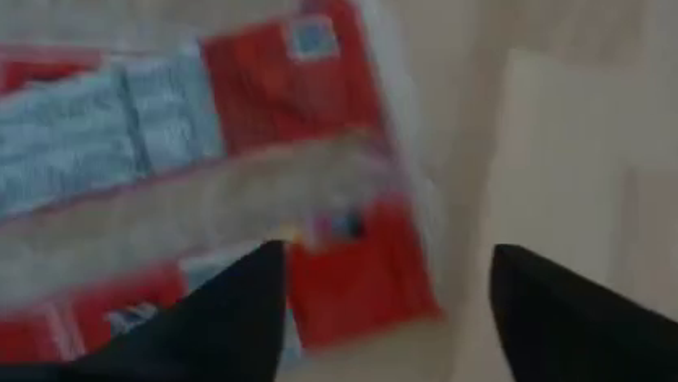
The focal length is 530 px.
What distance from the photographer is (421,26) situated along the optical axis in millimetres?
184

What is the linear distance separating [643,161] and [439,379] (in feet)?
0.33

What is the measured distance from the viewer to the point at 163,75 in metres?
0.18

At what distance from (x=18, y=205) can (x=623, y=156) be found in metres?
0.20

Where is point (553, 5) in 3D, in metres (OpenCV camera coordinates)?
(0.077, -0.067, 0.186)

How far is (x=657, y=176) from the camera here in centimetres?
17.5

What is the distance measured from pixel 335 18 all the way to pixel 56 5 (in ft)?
0.32

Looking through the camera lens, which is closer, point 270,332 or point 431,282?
point 270,332

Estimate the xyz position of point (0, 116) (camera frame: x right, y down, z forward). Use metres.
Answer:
(-0.112, -0.025, 0.174)

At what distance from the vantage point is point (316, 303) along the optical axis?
16.7 cm

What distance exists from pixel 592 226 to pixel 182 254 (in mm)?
133

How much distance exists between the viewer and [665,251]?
17.1 cm

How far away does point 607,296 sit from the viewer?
7.8 centimetres

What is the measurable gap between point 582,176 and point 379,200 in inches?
2.71

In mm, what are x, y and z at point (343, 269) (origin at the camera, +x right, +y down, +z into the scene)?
(2, 25, 168)

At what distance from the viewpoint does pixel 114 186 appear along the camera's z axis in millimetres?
172

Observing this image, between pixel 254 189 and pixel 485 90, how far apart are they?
8.5 cm

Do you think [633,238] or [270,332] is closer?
[270,332]

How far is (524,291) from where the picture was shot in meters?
0.09

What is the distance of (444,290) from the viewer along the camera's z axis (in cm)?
16.8

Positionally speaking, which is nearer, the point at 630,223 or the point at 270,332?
the point at 270,332
